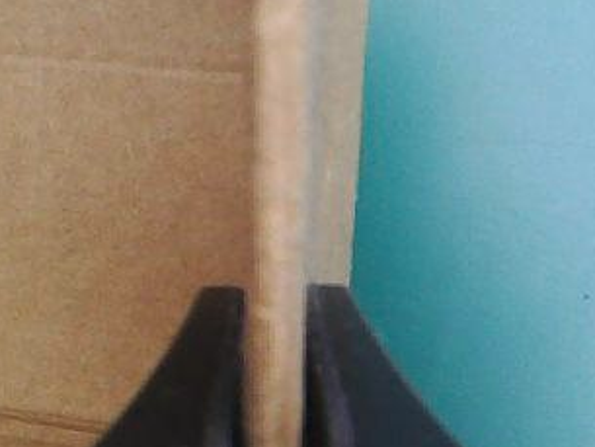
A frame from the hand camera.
Q: Which is closer: pixel (523, 82), pixel (129, 235)?
A: pixel (129, 235)
Q: Pixel (129, 446) or pixel (447, 36): which one is nearer the camera?
A: pixel (129, 446)
Q: farther from camera: pixel (508, 428) than pixel (178, 278)?
A: yep
Q: Q: distance between pixel (129, 446) and pixel (523, 82)?
A: around 26.8 cm
Q: Looking at this photo, what's the depth of pixel (303, 315)?
A: around 10.5 cm
